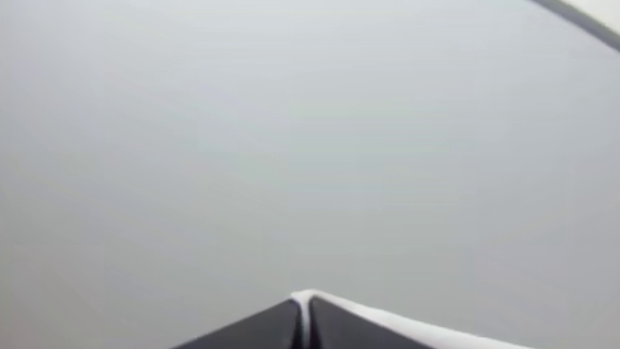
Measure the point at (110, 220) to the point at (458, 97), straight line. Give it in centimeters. 43.4
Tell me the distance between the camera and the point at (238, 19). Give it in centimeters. 57.7
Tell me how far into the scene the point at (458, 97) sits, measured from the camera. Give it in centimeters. 58.8
